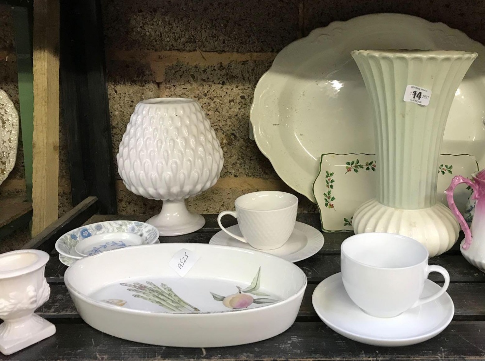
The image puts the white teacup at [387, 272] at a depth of 76.3 centimeters.
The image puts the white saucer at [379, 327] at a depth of 78.2 centimeters.
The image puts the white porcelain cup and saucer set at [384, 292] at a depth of 77.2 centimeters.
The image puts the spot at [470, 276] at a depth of 92.0 centimeters.
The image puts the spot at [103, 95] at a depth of 117.2 centimeters.
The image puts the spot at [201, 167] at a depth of 104.7 centimeters.
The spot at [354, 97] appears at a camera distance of 113.3 centimeters.
